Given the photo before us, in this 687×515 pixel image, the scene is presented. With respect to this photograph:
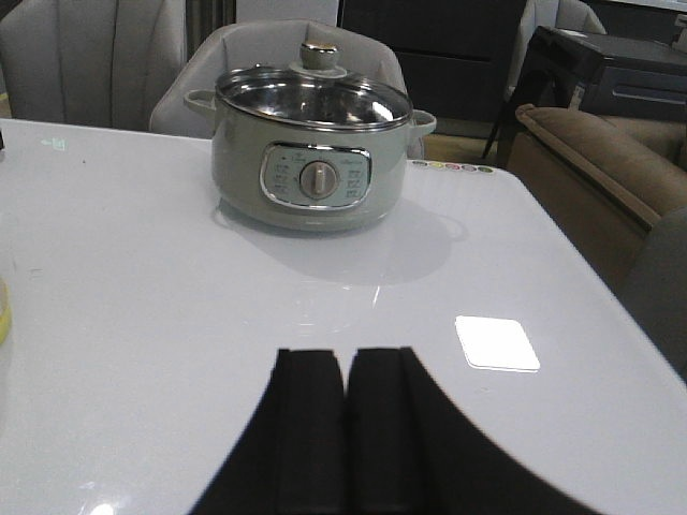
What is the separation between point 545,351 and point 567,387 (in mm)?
45

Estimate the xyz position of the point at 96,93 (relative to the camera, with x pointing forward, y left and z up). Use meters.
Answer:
(1.472, 0.674, 0.418)

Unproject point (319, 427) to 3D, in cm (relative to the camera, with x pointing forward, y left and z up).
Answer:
(8.9, 0.3, -3.0)

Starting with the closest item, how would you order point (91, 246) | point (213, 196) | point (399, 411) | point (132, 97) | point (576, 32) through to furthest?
1. point (399, 411)
2. point (91, 246)
3. point (213, 196)
4. point (132, 97)
5. point (576, 32)

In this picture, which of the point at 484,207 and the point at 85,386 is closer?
the point at 85,386

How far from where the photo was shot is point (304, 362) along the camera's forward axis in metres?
0.109

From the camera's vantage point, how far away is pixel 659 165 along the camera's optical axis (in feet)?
3.891

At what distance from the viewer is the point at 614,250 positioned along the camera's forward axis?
119.3cm

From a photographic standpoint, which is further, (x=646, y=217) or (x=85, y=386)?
(x=646, y=217)

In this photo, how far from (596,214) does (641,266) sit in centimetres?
46.4

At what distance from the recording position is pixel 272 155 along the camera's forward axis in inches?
21.85

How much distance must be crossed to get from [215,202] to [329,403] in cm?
60.4

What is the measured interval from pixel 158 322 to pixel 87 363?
0.221 ft

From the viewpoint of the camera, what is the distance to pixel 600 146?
1.323m

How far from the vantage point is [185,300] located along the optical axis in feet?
1.623

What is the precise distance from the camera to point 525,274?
24.18 inches

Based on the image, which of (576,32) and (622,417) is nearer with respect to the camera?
(622,417)

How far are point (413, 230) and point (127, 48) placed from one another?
1.124m

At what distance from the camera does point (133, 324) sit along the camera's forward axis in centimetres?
45.9

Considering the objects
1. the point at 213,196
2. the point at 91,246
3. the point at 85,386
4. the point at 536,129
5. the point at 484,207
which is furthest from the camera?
the point at 536,129

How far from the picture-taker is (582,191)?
1324 millimetres

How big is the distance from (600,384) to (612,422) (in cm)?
4.4

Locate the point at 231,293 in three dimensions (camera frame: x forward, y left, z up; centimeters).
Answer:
(51.3, 10.6, -4.7)
